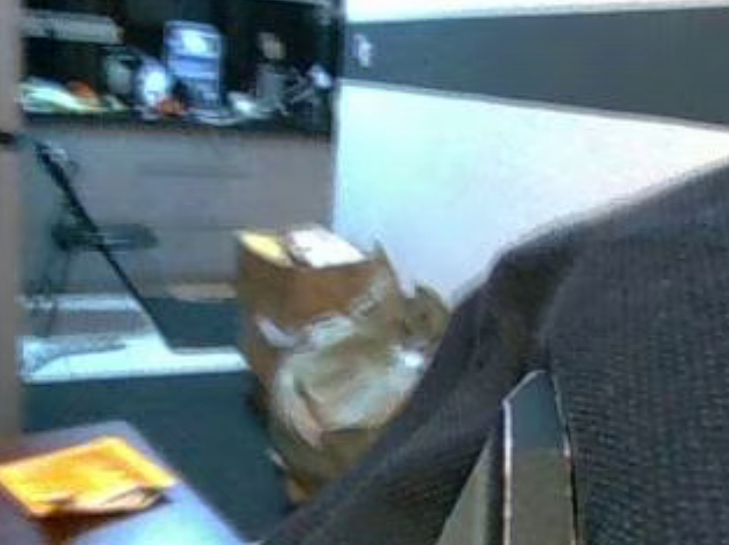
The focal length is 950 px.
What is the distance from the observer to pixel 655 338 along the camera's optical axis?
0.086m

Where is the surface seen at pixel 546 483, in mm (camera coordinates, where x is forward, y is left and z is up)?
(78, -15, -18)

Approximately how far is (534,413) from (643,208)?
1.67 inches

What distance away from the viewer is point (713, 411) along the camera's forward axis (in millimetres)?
74

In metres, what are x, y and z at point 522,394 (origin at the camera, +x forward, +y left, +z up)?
(0.091, -0.015, -0.012)

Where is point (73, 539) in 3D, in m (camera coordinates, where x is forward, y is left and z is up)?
(0.803, 0.231, -0.215)

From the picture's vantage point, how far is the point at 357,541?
112 millimetres

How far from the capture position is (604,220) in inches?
4.81

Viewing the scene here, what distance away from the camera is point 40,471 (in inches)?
35.92

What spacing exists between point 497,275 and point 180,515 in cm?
74.3

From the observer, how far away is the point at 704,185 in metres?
0.114

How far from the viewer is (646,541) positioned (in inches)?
2.66

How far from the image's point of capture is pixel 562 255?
124mm

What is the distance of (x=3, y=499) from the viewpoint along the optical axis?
86.2 centimetres
